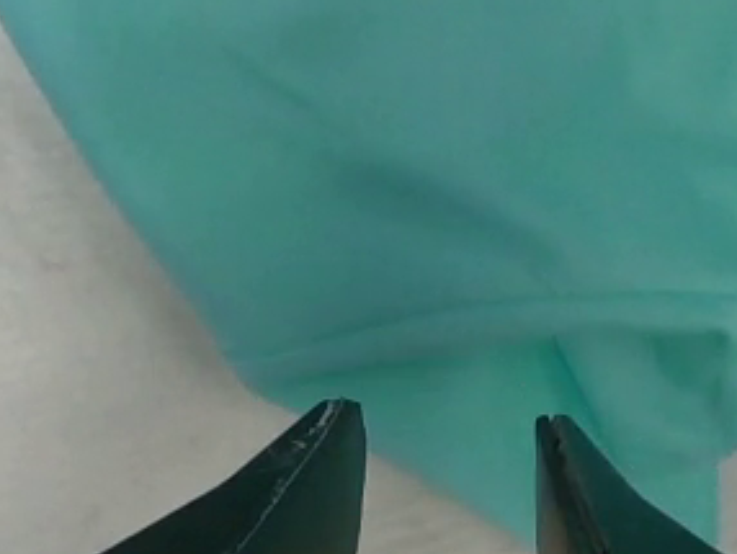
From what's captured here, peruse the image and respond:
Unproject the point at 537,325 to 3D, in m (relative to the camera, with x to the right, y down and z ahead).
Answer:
(0.036, 0.010, 0.212)

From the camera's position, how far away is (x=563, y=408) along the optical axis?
22.3cm

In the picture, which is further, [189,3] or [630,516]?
[189,3]

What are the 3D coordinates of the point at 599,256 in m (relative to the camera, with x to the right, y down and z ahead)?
(0.050, -0.004, 0.217)

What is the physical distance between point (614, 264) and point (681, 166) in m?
0.026

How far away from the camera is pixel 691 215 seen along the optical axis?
0.221 meters

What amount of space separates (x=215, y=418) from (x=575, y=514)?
0.138m

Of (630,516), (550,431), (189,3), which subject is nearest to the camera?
(630,516)

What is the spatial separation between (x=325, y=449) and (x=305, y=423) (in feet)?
0.041

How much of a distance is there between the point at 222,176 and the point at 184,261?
19 millimetres

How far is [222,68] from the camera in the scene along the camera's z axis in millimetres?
203

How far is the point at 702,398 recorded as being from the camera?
0.231 m

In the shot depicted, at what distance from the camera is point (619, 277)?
0.717 feet

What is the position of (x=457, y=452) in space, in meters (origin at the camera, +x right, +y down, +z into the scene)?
(0.020, 0.039, 0.223)

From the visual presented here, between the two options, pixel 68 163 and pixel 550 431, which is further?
pixel 68 163

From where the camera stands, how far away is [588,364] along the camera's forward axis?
22.0 centimetres

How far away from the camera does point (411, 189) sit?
0.207 metres

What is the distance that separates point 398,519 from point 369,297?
0.201ft

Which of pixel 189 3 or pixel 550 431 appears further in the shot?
pixel 189 3

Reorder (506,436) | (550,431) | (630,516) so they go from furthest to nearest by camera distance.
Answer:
(506,436)
(550,431)
(630,516)

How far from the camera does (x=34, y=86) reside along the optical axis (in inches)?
7.93

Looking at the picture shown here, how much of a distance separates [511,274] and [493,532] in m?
0.070

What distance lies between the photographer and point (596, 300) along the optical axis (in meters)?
0.216
